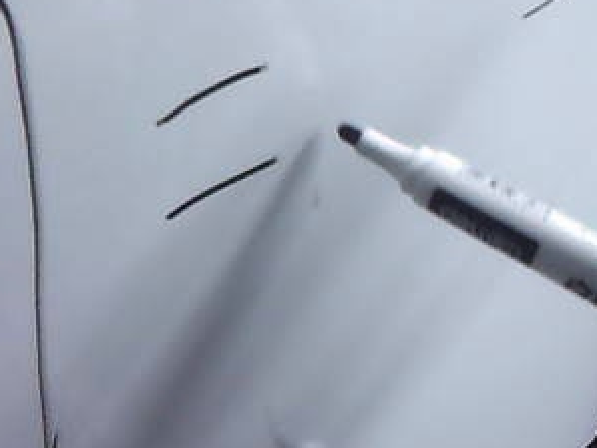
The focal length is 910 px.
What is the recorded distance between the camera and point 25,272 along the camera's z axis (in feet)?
0.693

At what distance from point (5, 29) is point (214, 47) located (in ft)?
0.147

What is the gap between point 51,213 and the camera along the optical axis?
0.206 m

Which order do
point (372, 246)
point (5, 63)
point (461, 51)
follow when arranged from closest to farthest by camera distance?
point (5, 63), point (461, 51), point (372, 246)

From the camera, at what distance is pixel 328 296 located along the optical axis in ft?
0.927

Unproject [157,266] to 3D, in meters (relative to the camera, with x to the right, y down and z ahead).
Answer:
(-0.034, 0.010, 0.233)

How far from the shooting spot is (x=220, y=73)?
208 millimetres

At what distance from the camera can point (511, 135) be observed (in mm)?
292

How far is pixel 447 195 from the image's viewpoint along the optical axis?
21.2cm

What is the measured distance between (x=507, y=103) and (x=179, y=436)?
0.458ft

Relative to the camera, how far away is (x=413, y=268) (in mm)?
302

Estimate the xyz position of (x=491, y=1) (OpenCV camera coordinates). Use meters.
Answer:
(0.053, -0.062, 0.247)

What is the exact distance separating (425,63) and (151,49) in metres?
0.083

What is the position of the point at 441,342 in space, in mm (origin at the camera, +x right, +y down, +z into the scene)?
(53, 45, 344)

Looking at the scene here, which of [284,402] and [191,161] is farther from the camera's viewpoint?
[284,402]

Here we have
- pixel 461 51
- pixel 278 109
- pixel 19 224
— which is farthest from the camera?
pixel 461 51

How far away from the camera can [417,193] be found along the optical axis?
21.6cm

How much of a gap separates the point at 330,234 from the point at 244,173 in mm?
44

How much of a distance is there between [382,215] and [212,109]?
8.0 cm

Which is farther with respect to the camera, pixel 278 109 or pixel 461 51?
pixel 461 51

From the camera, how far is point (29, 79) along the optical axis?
18.4 centimetres

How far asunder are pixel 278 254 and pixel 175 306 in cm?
3.1

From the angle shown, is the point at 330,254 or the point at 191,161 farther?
the point at 330,254
